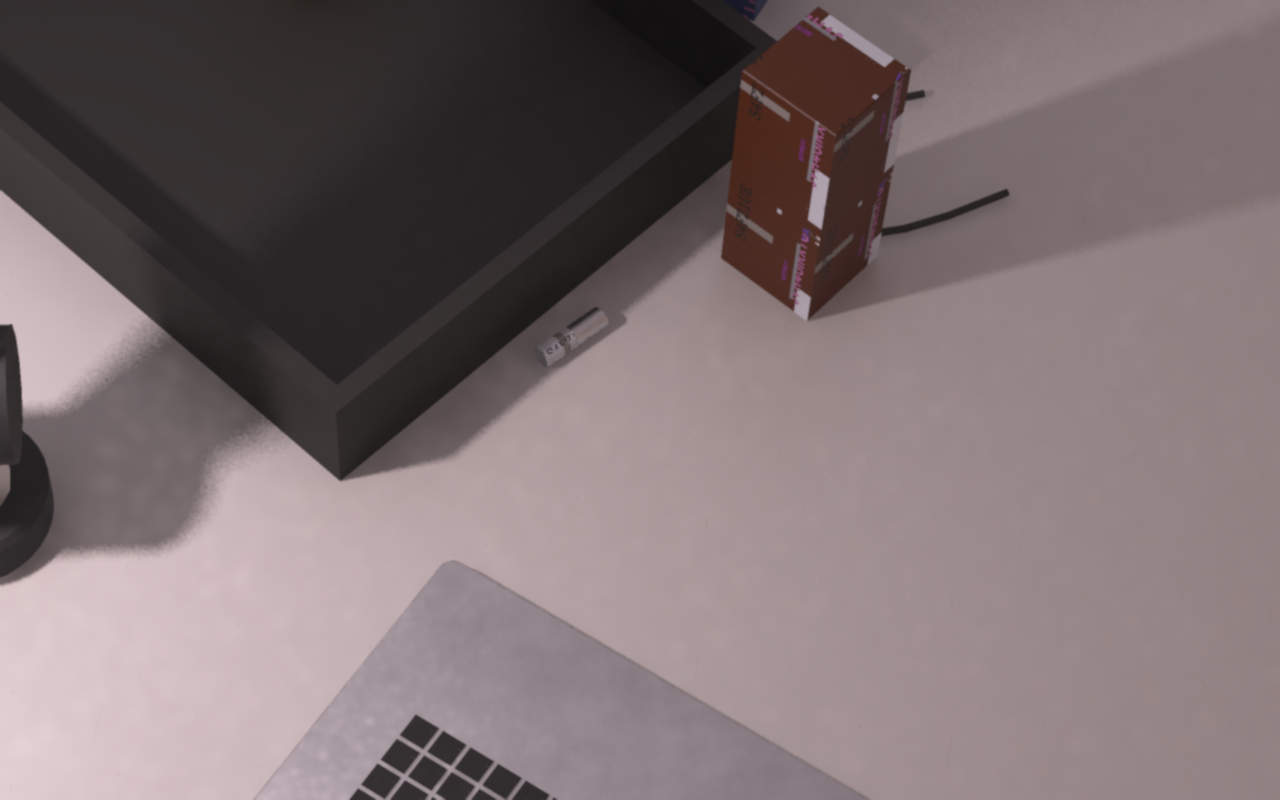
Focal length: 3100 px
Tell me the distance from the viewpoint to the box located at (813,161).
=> roughly 1.84 m
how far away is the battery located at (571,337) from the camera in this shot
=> roughly 1.93 m
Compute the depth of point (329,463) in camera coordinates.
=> roughly 1.88 m
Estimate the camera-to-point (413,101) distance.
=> roughly 2.05 m
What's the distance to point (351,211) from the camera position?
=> roughly 1.99 m
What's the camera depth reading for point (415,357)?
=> roughly 1.86 m
